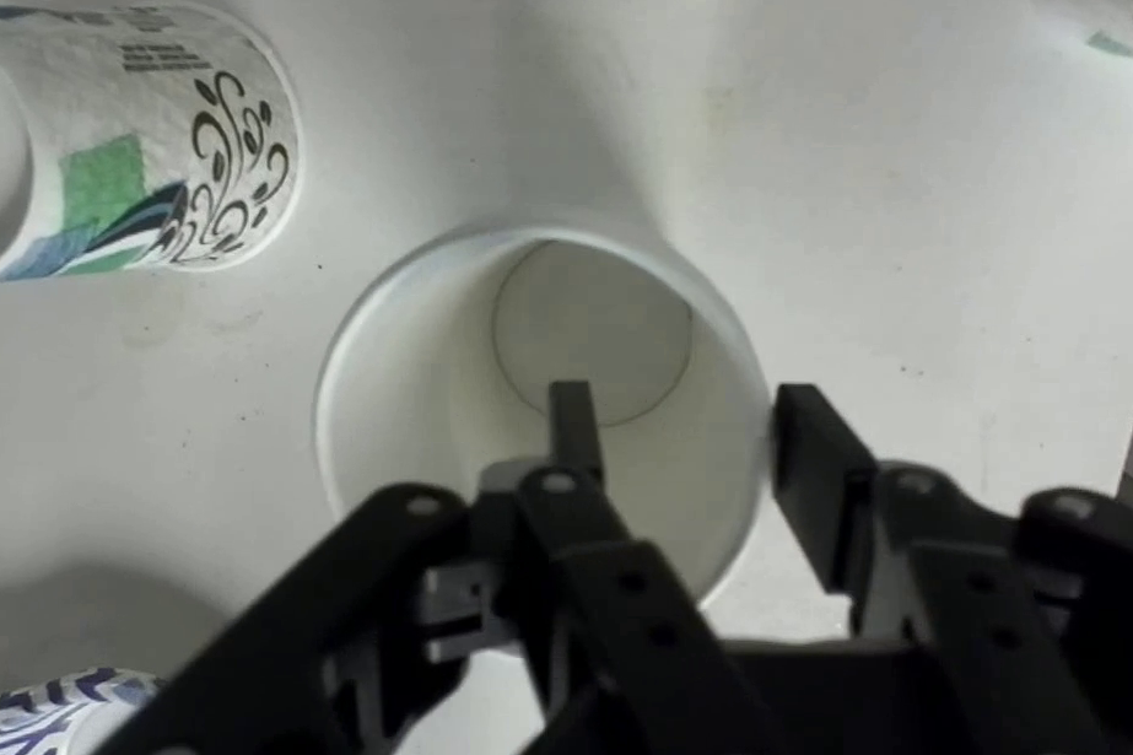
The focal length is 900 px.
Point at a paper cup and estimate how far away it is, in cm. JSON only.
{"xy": [37, 143], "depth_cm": 19.4}
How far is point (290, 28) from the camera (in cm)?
29.0
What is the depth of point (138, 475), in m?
0.342
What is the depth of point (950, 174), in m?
0.270
